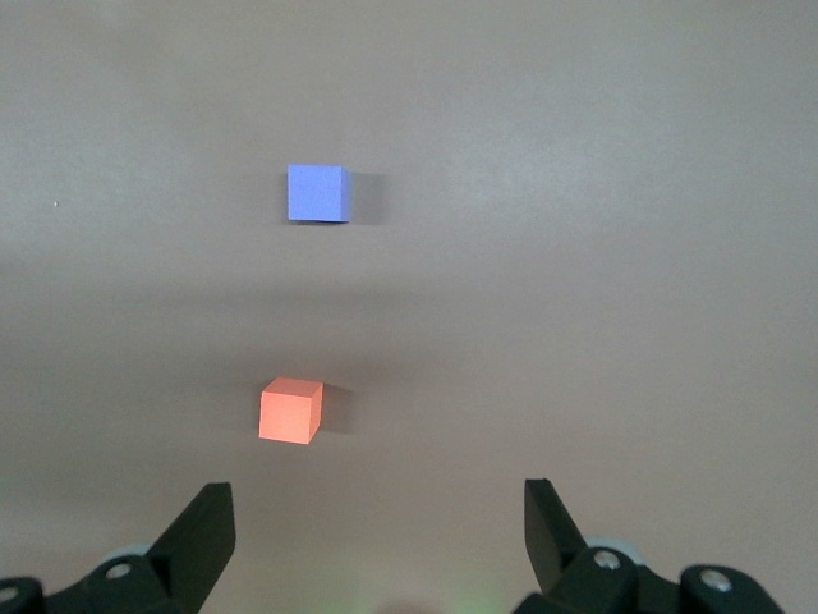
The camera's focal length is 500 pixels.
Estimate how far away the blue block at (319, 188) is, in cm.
53.7
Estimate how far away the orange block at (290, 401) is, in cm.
61.1
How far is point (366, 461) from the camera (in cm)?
66.5
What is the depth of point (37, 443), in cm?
69.0
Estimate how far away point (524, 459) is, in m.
0.651
